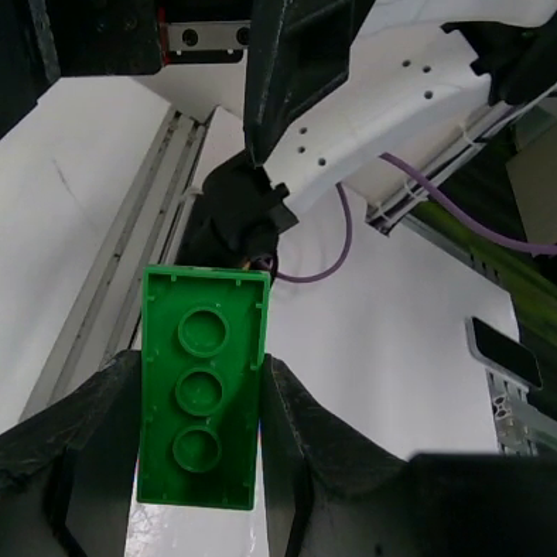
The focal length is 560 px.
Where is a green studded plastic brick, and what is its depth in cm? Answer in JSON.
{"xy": [204, 315], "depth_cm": 14.0}
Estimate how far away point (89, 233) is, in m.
0.565
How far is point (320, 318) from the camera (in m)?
0.677
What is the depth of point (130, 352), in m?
0.145
